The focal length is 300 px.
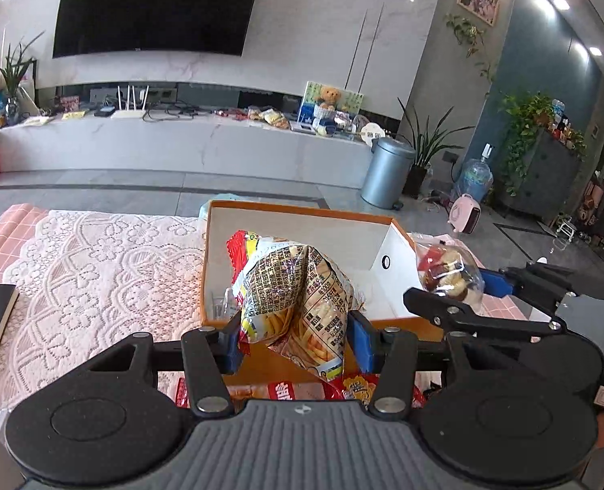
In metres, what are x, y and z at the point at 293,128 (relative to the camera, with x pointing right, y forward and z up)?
(-0.048, 1.666, 0.677)

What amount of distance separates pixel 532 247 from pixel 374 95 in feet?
6.071

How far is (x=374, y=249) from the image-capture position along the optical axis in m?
0.513

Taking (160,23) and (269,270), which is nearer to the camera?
(269,270)

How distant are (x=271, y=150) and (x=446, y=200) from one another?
1380mm

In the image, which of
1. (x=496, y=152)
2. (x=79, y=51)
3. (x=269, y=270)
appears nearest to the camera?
(x=269, y=270)

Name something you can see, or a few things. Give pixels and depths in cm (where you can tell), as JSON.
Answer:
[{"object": "open orange box", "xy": [301, 218], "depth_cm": 44.2}, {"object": "lace tablecloth", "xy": [99, 267]}]

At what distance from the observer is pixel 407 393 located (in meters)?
0.063

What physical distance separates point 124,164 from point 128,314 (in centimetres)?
148.7

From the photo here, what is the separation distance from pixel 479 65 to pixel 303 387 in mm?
2575

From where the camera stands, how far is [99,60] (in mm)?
1244

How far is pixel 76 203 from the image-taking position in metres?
1.168

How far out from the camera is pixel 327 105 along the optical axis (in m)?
1.711

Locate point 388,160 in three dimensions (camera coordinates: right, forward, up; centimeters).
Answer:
(50.2, 165.1, 48.9)

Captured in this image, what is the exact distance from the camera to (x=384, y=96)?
1.845 meters

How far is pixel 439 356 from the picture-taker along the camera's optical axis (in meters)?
0.087

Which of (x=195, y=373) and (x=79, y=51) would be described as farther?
(x=79, y=51)

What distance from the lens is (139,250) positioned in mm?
444
